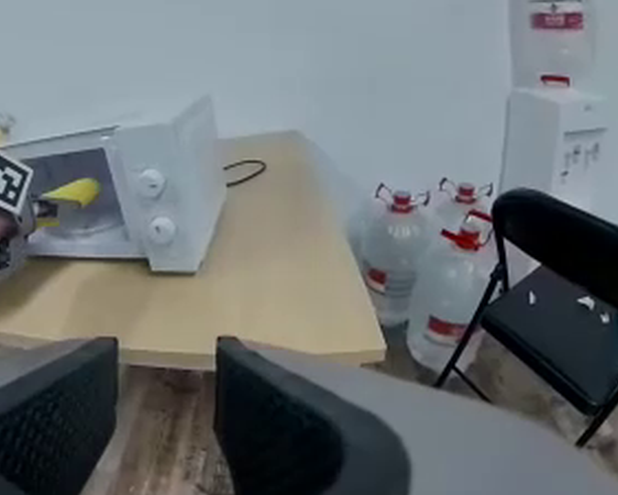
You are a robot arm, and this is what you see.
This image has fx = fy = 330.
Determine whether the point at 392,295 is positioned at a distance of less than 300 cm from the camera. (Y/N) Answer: Y
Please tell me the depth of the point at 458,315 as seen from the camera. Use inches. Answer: 42.7 in
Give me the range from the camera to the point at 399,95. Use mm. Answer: 1194 mm
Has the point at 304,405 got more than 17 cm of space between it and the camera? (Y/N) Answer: N
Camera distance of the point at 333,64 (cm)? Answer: 110.3 cm
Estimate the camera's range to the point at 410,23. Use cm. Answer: 107.2 cm
